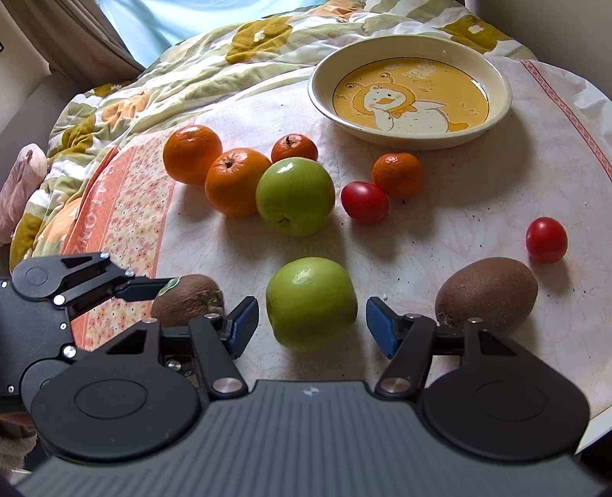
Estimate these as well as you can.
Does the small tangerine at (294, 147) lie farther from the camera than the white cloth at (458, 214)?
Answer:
yes
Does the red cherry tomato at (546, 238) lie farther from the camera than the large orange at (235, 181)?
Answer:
no
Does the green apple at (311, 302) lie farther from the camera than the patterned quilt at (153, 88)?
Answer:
no
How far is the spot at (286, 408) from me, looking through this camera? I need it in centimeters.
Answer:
5.0
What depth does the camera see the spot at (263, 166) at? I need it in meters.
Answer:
0.212
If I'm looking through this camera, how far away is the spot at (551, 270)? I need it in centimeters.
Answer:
14.6
